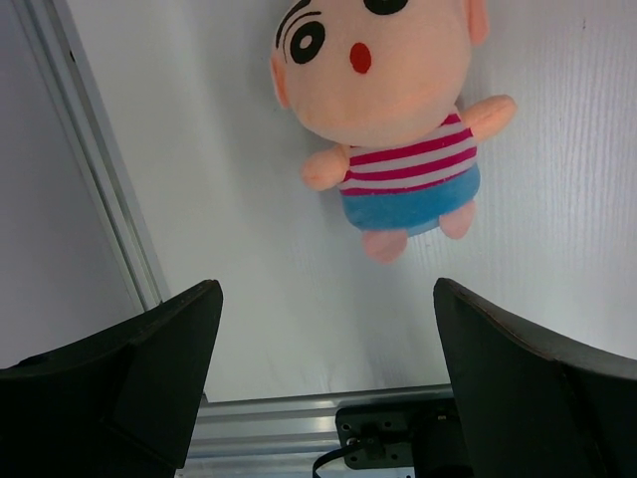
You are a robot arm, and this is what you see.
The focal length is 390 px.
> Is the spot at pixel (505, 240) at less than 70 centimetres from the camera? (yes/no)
yes
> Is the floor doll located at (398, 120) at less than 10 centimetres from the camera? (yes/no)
no
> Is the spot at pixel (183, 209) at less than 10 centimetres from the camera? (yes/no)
no
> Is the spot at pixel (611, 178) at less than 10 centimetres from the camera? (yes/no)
no
